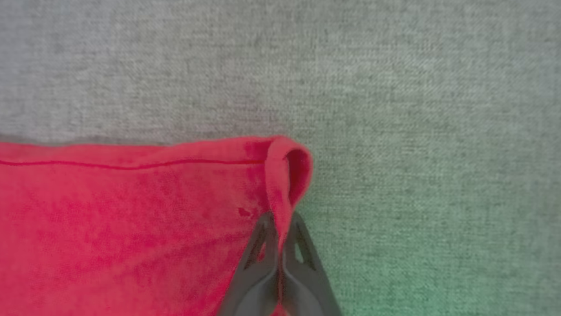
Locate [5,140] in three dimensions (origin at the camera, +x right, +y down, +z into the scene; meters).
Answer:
(-0.095, -0.006, 0.106)

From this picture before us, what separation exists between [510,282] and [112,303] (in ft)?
0.408

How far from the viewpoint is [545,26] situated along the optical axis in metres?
0.097

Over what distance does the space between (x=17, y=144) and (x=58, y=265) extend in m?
0.043

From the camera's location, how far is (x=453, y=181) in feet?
0.321

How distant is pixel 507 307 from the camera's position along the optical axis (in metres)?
0.097

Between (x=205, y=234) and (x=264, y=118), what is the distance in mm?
40

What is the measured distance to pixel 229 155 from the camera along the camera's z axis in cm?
9.4

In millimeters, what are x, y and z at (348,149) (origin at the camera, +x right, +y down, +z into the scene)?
(21, -2, 99)

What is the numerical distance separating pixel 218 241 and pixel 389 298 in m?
0.057

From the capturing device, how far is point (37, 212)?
9.9 cm

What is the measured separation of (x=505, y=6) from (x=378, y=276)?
0.093 meters

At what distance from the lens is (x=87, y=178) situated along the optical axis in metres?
0.098

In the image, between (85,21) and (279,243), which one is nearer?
(279,243)

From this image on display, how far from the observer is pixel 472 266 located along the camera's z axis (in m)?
0.097

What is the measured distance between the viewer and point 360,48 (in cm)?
10.0

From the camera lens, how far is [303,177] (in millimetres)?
95

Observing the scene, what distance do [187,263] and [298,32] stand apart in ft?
0.262

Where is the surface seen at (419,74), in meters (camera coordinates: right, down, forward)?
(0.043, -0.026, 0.099)
